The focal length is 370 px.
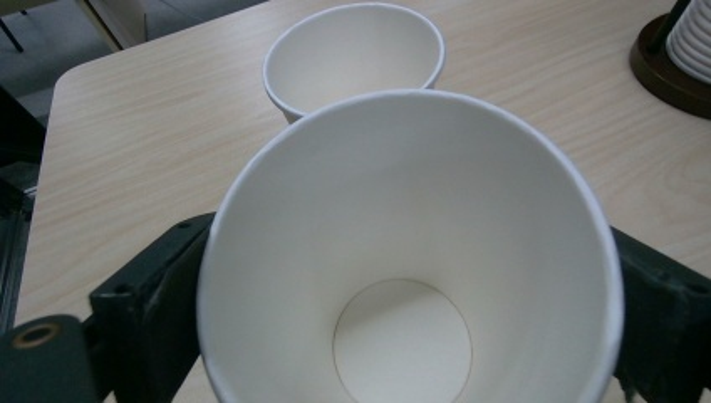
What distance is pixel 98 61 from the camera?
35.2 centimetres

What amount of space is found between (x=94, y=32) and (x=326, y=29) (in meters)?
2.280

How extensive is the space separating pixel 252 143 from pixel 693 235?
26.1cm

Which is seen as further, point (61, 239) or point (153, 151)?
point (153, 151)

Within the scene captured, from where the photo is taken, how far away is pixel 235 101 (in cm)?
28.7

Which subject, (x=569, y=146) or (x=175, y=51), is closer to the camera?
(x=569, y=146)

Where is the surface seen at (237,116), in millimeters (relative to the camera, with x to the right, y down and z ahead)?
(-90, -65, 277)

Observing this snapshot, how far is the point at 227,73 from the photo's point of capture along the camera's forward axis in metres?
0.312

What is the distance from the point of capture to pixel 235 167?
0.812 ft

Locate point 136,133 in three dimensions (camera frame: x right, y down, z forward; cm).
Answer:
(-17.0, -5.3, 28.1)

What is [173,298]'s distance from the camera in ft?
0.220

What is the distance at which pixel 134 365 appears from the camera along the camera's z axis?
6.1 cm

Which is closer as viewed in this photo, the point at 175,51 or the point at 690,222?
the point at 690,222

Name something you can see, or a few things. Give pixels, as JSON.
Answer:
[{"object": "paper cup", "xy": [411, 252]}]

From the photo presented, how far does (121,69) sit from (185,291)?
0.353 meters

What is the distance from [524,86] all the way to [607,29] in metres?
0.094

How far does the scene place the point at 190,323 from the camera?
0.073 meters

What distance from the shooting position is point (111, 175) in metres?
0.258
